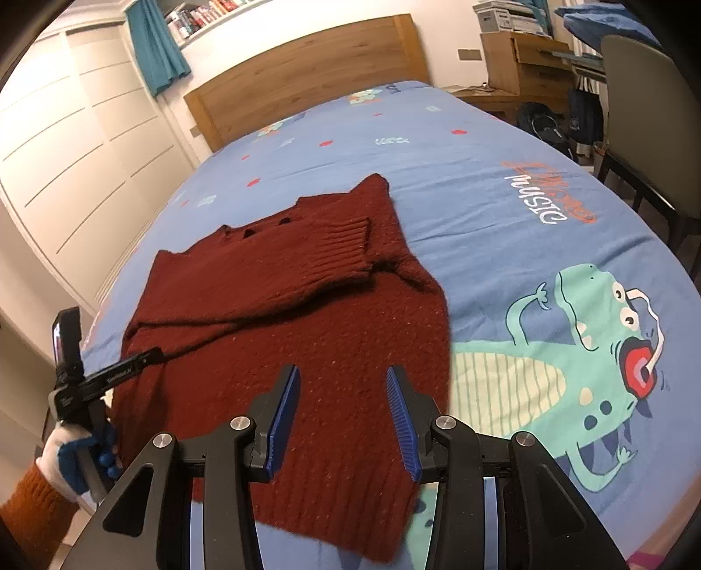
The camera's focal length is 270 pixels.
How much distance lies between the blue bedsheet near (x=460, y=210) and the bed near (x=482, y=210), point to point? Reply in plain English.

Around 3.0 centimetres.

camera to the sweater near (x=280, y=333) distance pls
Reply in plain English.

About 26.6 centimetres.

Is pixel (x=243, y=229) nearer to the point the photo was taken from than the blue bedsheet near (x=460, y=210)? Reply YES or NO.

NO.

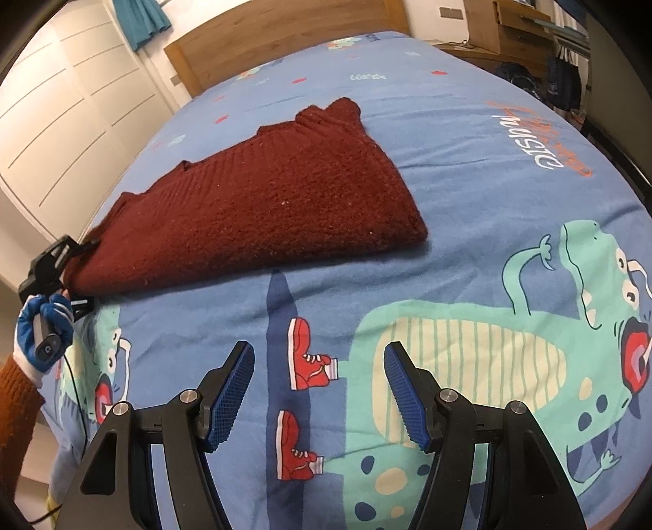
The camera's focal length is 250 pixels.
How much distance lies between the dark red knit sweater near (x=261, y=203) and pixel (x=223, y=167), point to point? Reply in plain English.

Around 12.3 centimetres.

camera to the dinosaur bedsheet near (x=468, y=347) distance pls
Reply in plain English.

About 12.7 centimetres.

Is pixel (x=223, y=167) nearer to the point the photo was taken from than the dark red knit sweater near (x=261, y=203)? Reply YES or NO.

NO.

